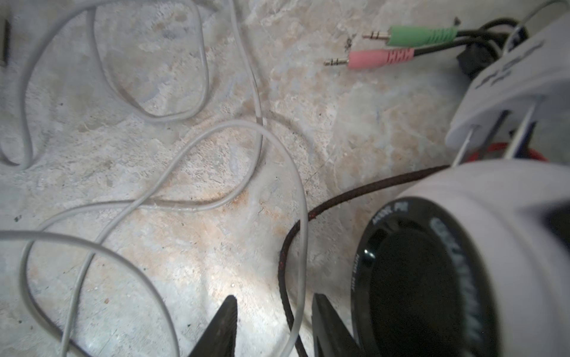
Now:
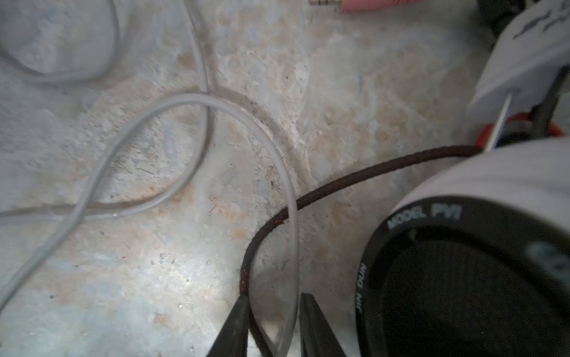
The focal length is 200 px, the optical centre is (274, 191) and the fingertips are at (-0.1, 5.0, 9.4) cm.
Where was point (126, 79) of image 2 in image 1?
[208, 118]
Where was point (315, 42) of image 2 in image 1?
[342, 89]
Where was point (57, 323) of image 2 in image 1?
[145, 289]
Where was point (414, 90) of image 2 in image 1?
[423, 121]
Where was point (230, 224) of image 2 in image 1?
[274, 223]
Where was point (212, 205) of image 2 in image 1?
[261, 207]
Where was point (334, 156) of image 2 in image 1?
[357, 172]
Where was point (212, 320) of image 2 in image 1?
[256, 299]
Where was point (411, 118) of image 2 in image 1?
[422, 143]
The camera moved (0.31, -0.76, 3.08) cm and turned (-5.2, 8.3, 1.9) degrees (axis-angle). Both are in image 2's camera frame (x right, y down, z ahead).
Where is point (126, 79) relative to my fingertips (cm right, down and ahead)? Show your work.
In image 1: (208, 118)
Lens distortion: small
With the camera's turn undone = (208, 118) rotated by (5.2, -8.3, -1.9) degrees = (168, 94)
Disparity in x = 168 − 126 = 42 px
Pixels from centre = 168 − 274 = -106 px
Depth = (focal length × move right − pixels from centre × move ahead) / disparity = (200 × 0.31 − (-106) × 3.08) / 42 = (62 − (-326.48)) / 42 = 388.48 / 42 = 9.2 cm
Right of the camera ≈ -6.8 cm
Down from the camera ≈ -4.9 cm
From the fingertips = (right, down, depth) − fingertips = (-6.8, -4.9, 9.2) − (-0.1, 5.0, 9.4) = (-6.7, -9.9, -0.2) cm
Is that point where the fingertips would close? no
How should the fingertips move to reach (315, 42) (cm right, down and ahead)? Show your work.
In image 1: (342, 89)
Lens distortion: small
With the camera's turn undone = (342, 89) rotated by (5.2, -8.3, -1.9) degrees = (310, 68)
Disparity in y = 68 − 42 = 26 px
Pixels from centre = 68 − 191 = -123 px
Depth = (focal length × move down − pixels from centre × move ahead) / disparity = (200 × (-0.76) − (-123) × 3.08) / 26 = (-152 − (-378.84)) / 26 = 226.84 / 26 = 8.7 cm
Right of the camera ≈ 1.8 cm
Down from the camera ≈ -6.1 cm
From the fingertips = (right, down, depth) − fingertips = (1.8, -6.1, 8.7) − (-0.1, 5.0, 9.4) = (1.9, -11.1, -0.7) cm
Is that point where the fingertips would close? no
